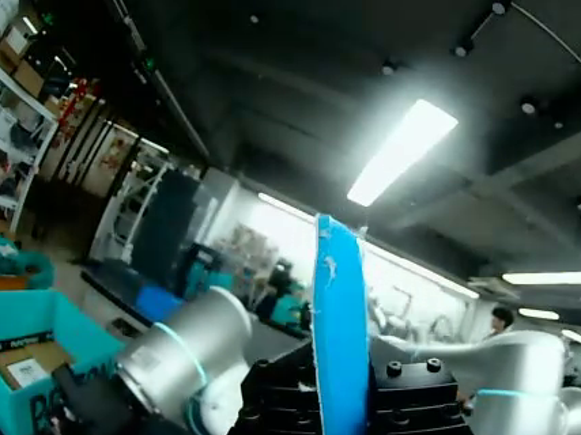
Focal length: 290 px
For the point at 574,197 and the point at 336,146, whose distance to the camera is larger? the point at 336,146
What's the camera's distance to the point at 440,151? 2.55 m
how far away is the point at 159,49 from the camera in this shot 2.83 m
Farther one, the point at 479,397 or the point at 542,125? the point at 542,125
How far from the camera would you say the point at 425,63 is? 1.78 m
